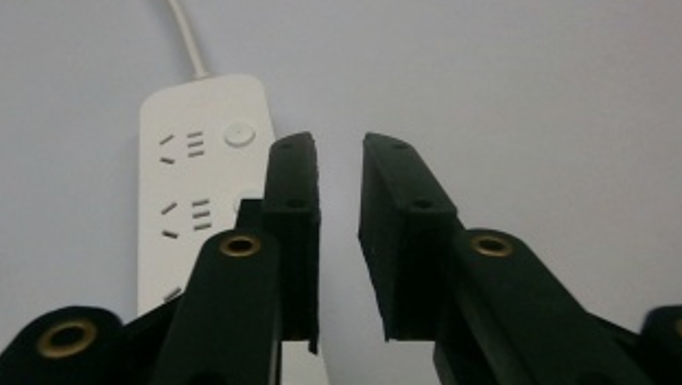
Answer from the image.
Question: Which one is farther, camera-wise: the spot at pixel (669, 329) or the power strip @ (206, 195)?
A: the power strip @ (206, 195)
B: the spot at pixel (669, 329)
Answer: A

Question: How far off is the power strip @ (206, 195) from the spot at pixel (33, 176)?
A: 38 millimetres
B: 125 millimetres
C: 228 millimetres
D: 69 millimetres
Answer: B

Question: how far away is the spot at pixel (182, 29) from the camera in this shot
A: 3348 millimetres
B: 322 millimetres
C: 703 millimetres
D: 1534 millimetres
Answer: B

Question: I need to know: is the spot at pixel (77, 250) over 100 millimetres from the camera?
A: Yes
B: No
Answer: A

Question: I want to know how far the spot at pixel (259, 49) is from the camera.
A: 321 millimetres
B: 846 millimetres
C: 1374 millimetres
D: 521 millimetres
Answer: A

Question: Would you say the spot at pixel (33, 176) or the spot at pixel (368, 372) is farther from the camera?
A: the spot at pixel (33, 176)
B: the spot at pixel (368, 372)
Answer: A

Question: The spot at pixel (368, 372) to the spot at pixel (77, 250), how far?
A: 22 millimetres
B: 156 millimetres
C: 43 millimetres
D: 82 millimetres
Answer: B

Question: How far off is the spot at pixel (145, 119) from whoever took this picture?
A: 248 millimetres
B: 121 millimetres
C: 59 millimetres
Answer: A

